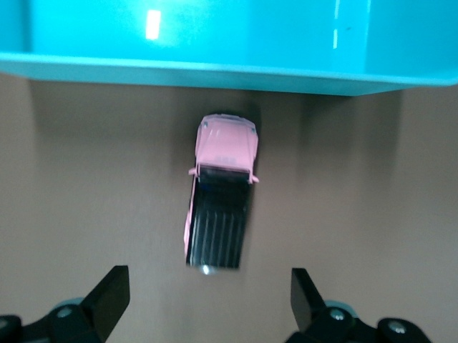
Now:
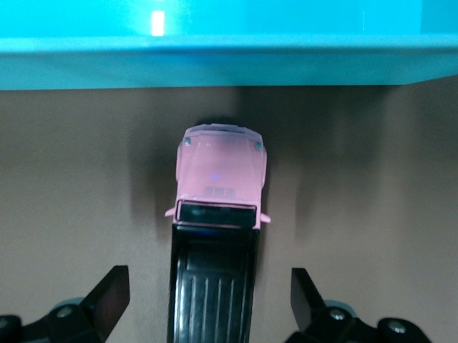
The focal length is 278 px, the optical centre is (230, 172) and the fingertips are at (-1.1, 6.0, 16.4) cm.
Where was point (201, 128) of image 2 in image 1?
[214, 116]
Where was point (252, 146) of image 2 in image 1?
[249, 131]
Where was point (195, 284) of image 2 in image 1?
[207, 216]
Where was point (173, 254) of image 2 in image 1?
[195, 196]
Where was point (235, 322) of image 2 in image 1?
[232, 243]
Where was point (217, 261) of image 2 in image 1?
[224, 201]
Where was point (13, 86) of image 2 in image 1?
[75, 80]
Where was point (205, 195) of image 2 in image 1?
[216, 161]
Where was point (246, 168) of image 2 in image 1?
[244, 145]
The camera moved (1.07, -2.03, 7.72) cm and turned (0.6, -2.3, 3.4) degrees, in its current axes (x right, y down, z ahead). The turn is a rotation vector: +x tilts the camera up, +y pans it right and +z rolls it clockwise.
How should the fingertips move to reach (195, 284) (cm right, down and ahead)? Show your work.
In image 1: (207, 216)
Lens distortion: small
Corrected for the turn = (207, 216) rotated by (-0.6, 2.3, -3.4) degrees = (221, 220)
Shift in y = 220 - 284 = -64 px
Pixels from centre = 220 - 172 = 48 px
Depth = (focal length × move down - pixels from centre × move ahead) / shift = (278 × (-2.03) - 48 × 7.72) / (-64) = (-564.34 - 370.56) / (-64) = -934.9 / (-64) = 14.6 cm
Right of the camera = (x - centre x) × depth / focal length = (195 - 230) × 14.6 / 278 = -1.8 cm
Down from the camera = (y - centre y) × depth / focal length = (284 - 172) × 14.6 / 278 = 5.9 cm
Offset = (right, down, depth) - fingertips = (-1.8, 5.9, 14.6) - (-1.1, 6.0, 16.4) = (-0.7, -0.1, -1.8) cm
Would closing now pinch that exact spot? yes
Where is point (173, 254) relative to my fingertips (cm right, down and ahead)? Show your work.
In image 1: (195, 196)
Lens distortion: small
Corrected for the turn = (195, 196) rotated by (-0.6, 2.3, -3.4) degrees = (208, 201)
Shift in y = 201 - 254 = -53 px
Pixels from centre = 201 - 172 = 29 px
Depth = (focal length × move down - pixels from centre × move ahead) / shift = (278 × (-2.03) - 29 × 7.72) / (-53) = (-564.34 - 223.88) / (-53) = -788.22 / (-53) = 14.9 cm
Right of the camera = (x - centre x) × depth / focal length = (173 - 230) × 14.9 / 278 = -3.1 cm
Down from the camera = (y - centre y) × depth / focal length = (254 - 172) × 14.9 / 278 = 4.4 cm
Offset = (right, down, depth) - fingertips = (-3.1, 4.4, 14.9) - (-1.1, 6.0, 16.4) = (-2.0, -1.6, -1.5) cm
Would closing now pinch that exact spot? maybe
